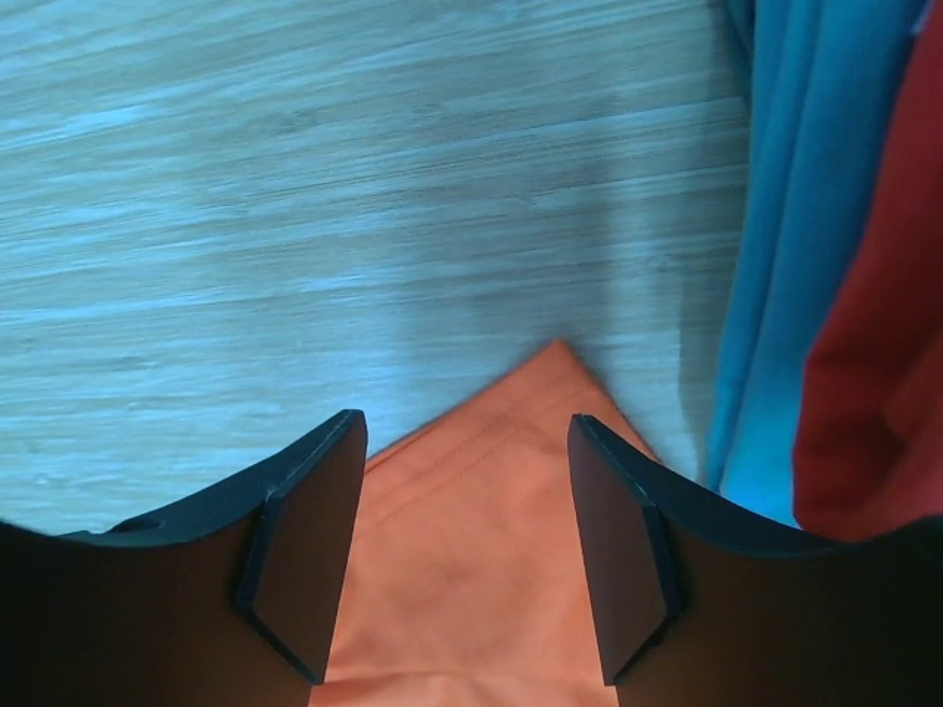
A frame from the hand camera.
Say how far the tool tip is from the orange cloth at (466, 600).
103 mm.
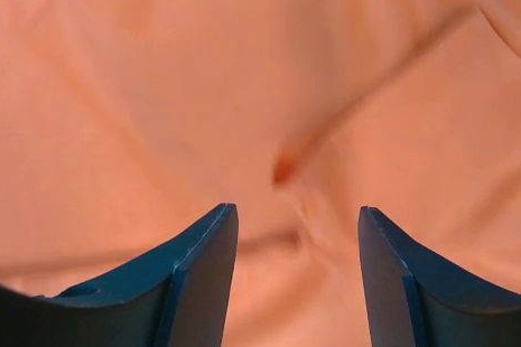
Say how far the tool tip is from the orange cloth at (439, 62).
130 mm.
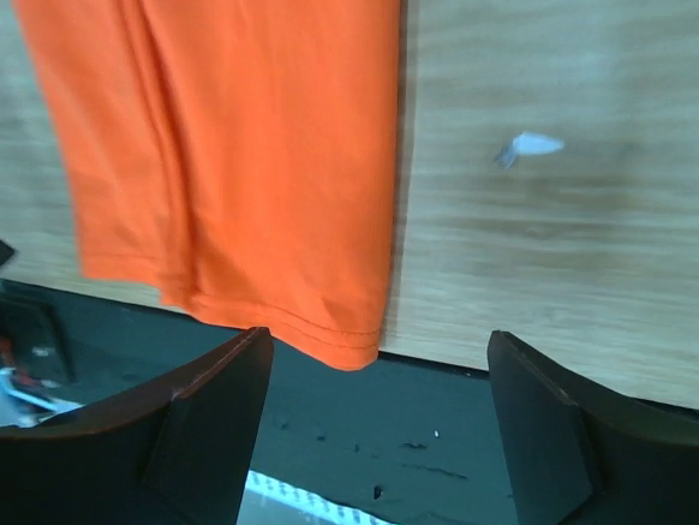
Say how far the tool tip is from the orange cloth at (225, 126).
130 mm.
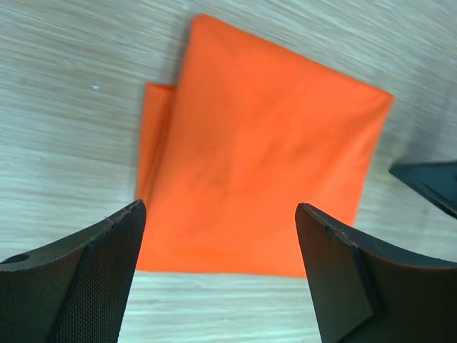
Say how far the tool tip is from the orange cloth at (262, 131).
117 mm.
